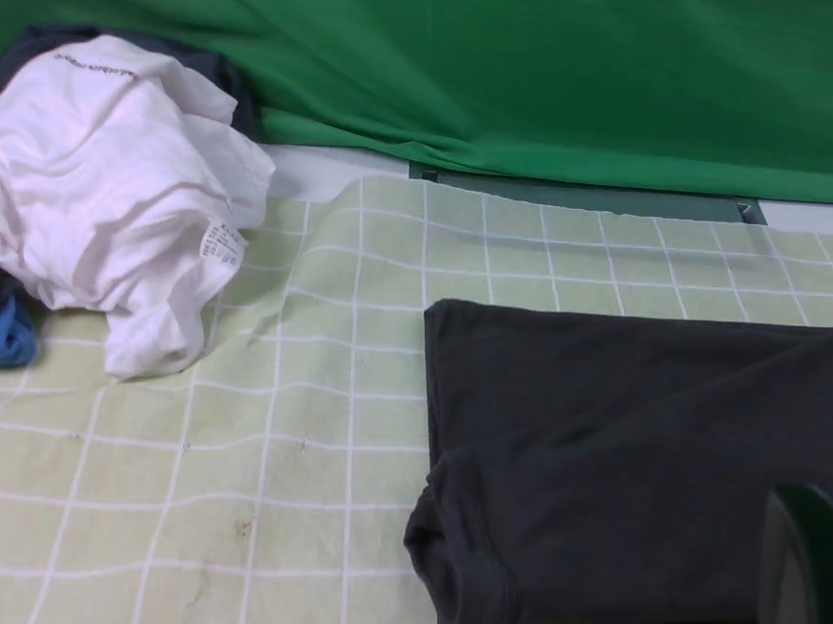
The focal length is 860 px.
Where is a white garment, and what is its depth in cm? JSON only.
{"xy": [100, 183], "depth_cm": 50.3}
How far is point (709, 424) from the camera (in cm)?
51.0
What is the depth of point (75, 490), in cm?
44.6
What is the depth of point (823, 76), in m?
0.69
